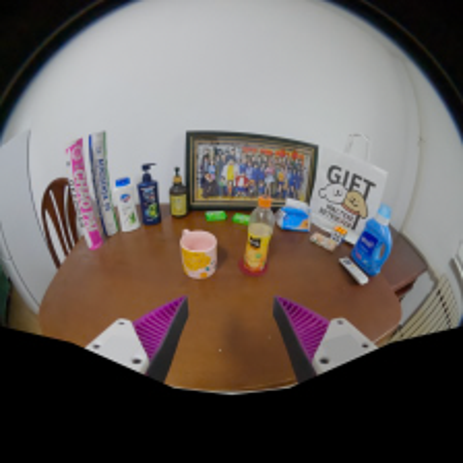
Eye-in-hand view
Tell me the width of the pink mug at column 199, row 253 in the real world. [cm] 8.8
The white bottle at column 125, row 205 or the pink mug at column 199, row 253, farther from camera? white bottle
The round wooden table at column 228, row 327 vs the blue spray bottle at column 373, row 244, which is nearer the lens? round wooden table
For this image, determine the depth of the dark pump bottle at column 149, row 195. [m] 0.611
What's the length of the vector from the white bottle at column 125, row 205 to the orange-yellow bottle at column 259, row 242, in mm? 492
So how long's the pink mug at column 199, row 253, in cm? 13.1
